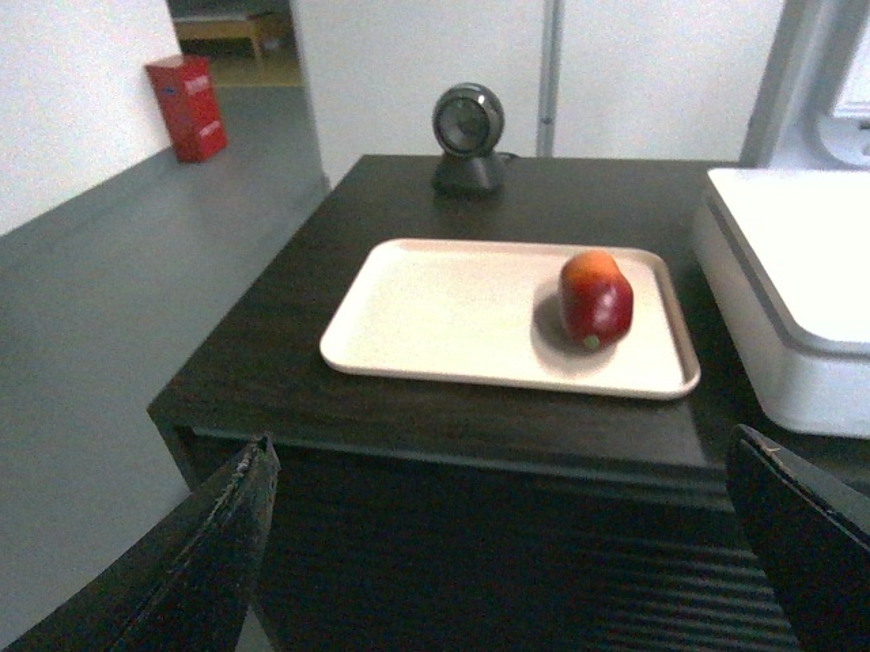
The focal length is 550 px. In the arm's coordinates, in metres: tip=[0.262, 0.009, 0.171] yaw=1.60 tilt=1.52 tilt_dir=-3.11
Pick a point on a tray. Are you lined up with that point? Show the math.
Tray: pixel (447, 306)
Spot straight below the gripper: below the image
Error right in the image: about -0.014 m
Error up in the image: about 0.379 m
Image right, in the arm's axes = (cos(yaw), sin(yaw)) = (cos(1.60), sin(1.60)) = (-0.029, 1.000)
Image up, in the arm's axes = (-sin(yaw), cos(yaw)) = (-1.000, -0.029)
Move = error right * image right + error up * image up = -0.014 * (-0.029, 1.000) + 0.379 * (-1.000, -0.029) = (-0.379, -0.025) m
New position = tip + move = (0.262, 0.009) + (-0.379, -0.025) = (-0.117, -0.016) m
Distance to move = sqrt((-0.379)^2 + (-0.025)^2) = 0.380 m
Lined up (within 0.02 m)? 0.380 >= 0.02, so no
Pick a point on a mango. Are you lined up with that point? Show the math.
Mango: pixel (596, 296)
Spot straight below the gripper: below the image
Error right in the image: about 0.104 m
Error up in the image: about 0.303 m
Image right, in the arm's axes = (cos(yaw), sin(yaw)) = (cos(1.60), sin(1.60)) = (-0.029, 1.000)
Image up, in the arm's axes = (-sin(yaw), cos(yaw)) = (-1.000, -0.029)
Move = error right * image right + error up * image up = 0.104 * (-0.029, 1.000) + 0.303 * (-1.000, -0.029) = (-0.306, 0.095) m
New position = tip + move = (0.262, 0.009) + (-0.306, 0.095) = (-0.044, 0.104) m
Distance to move = sqrt((-0.306)^2 + 0.095^2) = 0.320 m
Lined up (within 0.02 m)? 0.320 >= 0.02, so no
